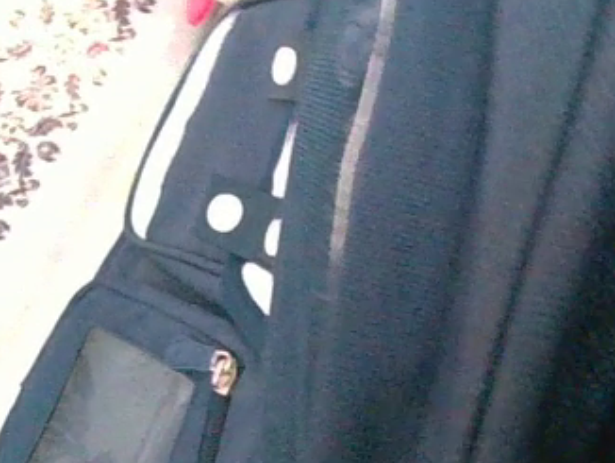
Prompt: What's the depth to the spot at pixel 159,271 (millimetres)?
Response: 318 mm

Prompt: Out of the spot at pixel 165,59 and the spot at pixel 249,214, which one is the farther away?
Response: The spot at pixel 165,59

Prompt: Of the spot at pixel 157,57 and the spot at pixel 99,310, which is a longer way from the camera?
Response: The spot at pixel 157,57

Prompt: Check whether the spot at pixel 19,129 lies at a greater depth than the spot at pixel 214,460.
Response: Yes

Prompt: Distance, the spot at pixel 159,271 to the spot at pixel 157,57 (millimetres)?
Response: 266 mm

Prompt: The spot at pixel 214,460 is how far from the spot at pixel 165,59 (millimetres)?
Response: 351 mm

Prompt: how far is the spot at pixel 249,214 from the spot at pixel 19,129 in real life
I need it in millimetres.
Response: 277 mm

